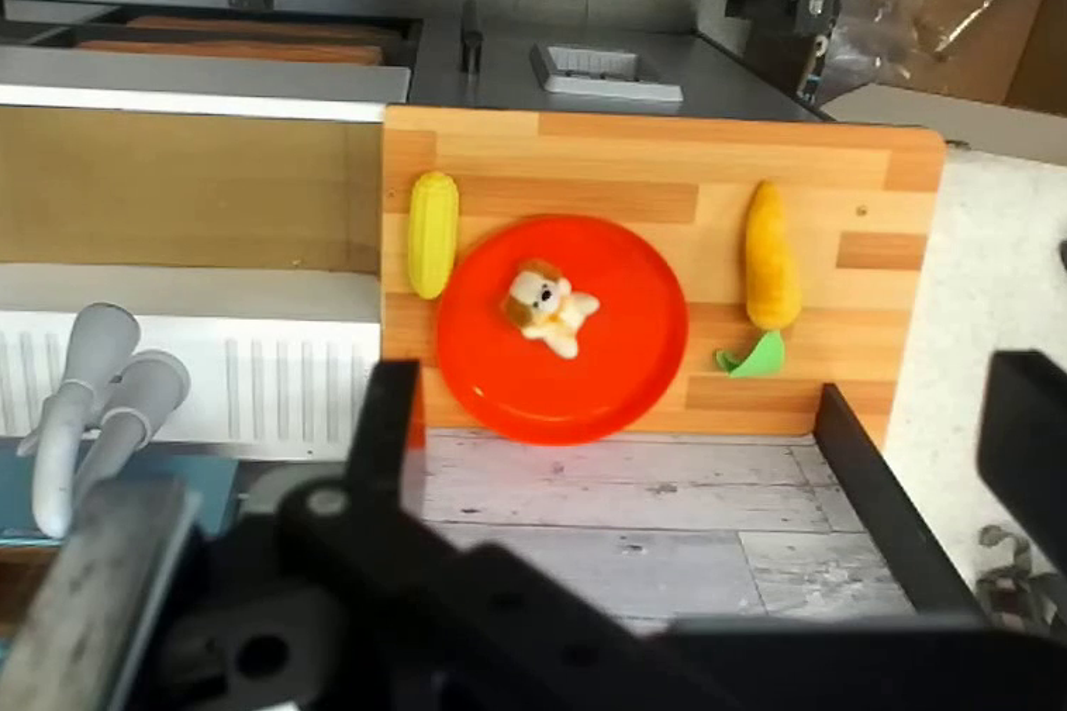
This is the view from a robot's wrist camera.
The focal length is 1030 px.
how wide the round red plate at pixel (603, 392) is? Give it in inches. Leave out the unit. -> 6.9
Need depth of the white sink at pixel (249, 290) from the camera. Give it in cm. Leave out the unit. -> 79.7
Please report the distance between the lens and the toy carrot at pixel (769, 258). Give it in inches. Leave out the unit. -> 27.4
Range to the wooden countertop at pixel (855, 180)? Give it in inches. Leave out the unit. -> 27.9
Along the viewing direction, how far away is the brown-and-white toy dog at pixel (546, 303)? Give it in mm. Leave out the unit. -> 687
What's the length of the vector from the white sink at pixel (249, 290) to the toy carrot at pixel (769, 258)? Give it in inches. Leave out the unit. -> 15.4
